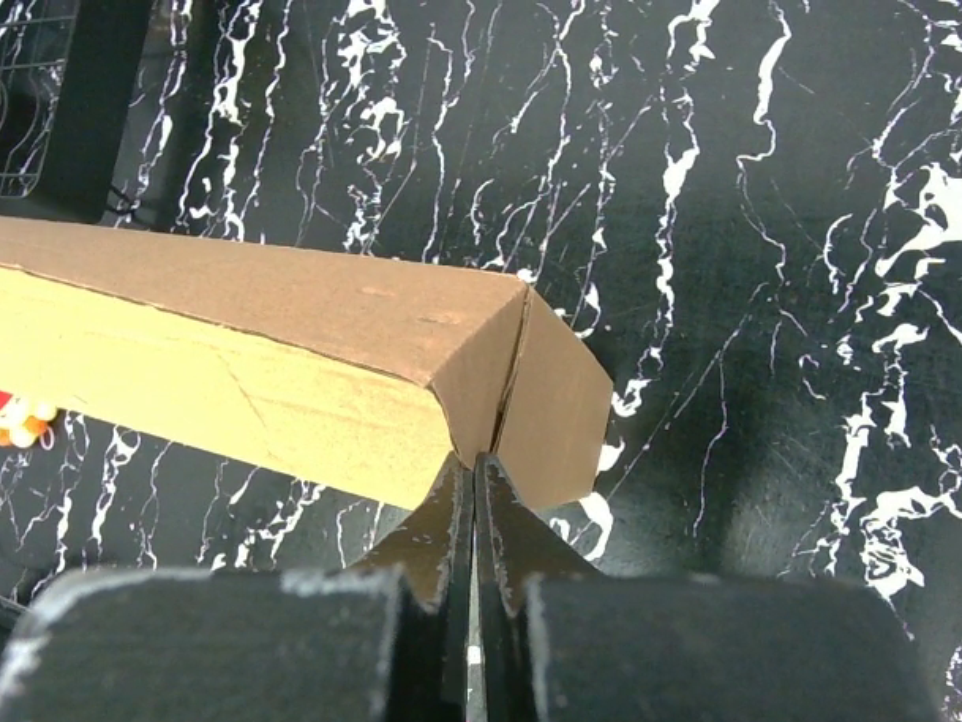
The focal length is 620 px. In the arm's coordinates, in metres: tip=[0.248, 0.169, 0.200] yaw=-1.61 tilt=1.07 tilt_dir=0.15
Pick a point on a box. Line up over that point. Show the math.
Box: at (237, 356)
Spot straight below the gripper: (553, 474)
Offset right in the image ~ -0.063 m
Offset up in the image ~ 0.031 m
Image right, in the arm's axes = (cos(yaw), sin(yaw)) = (cos(-1.61), sin(-1.61)) = (-0.039, -0.999)
Image up, in the arm's axes = (-sin(yaw), cos(yaw)) = (0.999, -0.039)
Move = offset right * image right + offset up * image up = -0.063 * (-0.039, -0.999) + 0.031 * (0.999, -0.039) = (0.033, 0.062) m
Goal = tip + move = (0.248, 0.169) + (0.033, 0.062) = (0.281, 0.231) m
Length of the move = sqrt(0.033**2 + 0.062**2) = 0.070 m
Lined up before the move (within 0.02 m)? 0.070 >= 0.02, so no
